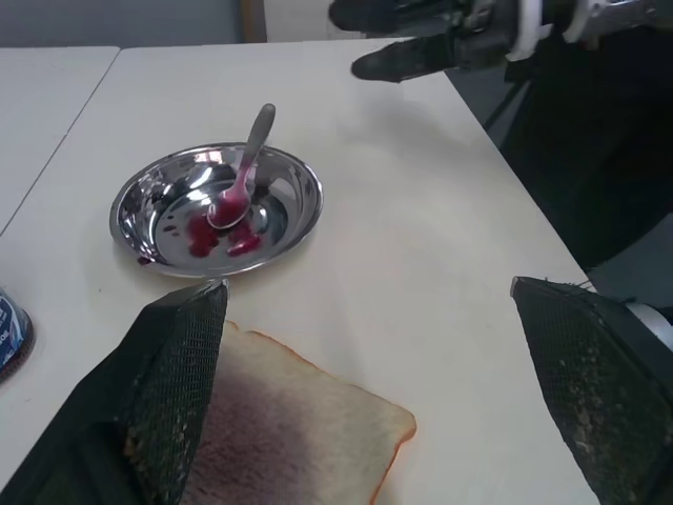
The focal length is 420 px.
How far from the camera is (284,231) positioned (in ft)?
0.942

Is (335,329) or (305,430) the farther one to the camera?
(335,329)

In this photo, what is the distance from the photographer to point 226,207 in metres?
0.293

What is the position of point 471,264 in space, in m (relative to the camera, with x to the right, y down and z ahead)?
(0.089, 0.004, 0.276)

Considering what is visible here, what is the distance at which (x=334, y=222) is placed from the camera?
0.984ft

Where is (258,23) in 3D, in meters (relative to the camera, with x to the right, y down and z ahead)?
(-0.174, -0.519, 0.909)

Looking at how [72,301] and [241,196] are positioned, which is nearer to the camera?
[72,301]

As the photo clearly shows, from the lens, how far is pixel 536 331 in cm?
9.1

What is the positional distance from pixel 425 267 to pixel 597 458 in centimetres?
20.5

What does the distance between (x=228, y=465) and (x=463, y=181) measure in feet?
0.885

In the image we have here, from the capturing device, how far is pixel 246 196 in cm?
30.3

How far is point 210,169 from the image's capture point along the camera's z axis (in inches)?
12.52

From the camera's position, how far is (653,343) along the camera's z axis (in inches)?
2.58

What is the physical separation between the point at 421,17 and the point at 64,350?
10.77 inches

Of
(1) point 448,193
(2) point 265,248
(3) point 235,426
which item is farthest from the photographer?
(1) point 448,193

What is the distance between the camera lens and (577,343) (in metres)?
0.075

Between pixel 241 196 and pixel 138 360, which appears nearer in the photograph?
pixel 138 360

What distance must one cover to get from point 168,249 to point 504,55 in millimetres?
247

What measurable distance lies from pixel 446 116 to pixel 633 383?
0.404m

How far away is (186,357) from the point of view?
0.244 feet

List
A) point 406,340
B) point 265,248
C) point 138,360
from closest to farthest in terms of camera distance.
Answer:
point 138,360 → point 406,340 → point 265,248

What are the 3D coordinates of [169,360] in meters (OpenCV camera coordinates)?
(-0.027, 0.017, 0.068)

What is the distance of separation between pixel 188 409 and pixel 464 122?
0.411 meters
